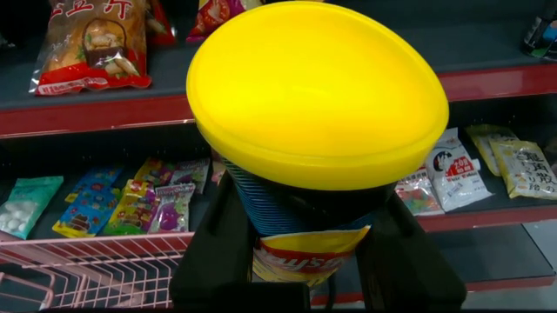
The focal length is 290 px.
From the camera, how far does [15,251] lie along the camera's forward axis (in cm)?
48.7

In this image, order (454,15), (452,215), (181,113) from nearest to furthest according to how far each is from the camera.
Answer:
(181,113)
(454,15)
(452,215)

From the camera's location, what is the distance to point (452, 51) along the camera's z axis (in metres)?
0.421

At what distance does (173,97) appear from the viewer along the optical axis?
1.280 feet

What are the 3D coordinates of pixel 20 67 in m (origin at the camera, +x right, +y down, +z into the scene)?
(-0.455, -0.165, 0.482)

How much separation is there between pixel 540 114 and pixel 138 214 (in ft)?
3.945

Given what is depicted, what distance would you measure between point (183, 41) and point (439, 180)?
680 millimetres

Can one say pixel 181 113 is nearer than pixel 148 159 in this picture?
Yes

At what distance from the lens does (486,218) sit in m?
0.711

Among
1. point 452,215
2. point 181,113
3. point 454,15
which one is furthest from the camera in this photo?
point 452,215

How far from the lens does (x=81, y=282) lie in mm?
607

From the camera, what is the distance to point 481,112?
853mm

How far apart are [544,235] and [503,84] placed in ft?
3.356

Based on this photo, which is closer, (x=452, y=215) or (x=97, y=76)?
(x=97, y=76)

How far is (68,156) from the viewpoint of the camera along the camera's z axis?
86.9 centimetres

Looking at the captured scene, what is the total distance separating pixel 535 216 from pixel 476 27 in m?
0.539

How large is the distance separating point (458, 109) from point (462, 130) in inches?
2.90

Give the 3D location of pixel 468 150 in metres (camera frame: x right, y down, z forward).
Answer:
(0.543, -0.033, 0.822)

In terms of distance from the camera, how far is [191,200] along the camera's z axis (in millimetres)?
757

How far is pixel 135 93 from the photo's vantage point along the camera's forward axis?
0.395m

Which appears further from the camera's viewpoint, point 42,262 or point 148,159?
point 148,159

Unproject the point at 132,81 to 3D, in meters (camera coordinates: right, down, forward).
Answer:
(-0.216, -0.117, 0.403)

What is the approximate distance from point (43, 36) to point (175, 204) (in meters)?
0.446
